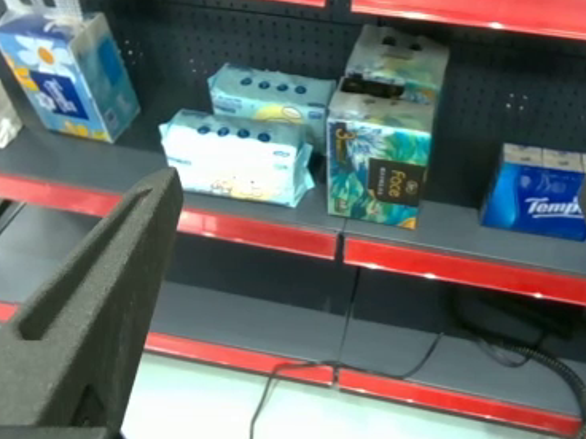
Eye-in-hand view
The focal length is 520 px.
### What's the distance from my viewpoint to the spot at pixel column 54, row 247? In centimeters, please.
115.8

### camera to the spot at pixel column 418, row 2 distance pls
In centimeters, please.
45.5

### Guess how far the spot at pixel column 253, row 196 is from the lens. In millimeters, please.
769

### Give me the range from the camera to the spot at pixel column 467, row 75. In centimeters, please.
79.5

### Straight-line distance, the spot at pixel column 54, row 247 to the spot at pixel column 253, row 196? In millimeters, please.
597

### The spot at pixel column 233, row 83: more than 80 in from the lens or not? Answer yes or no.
no

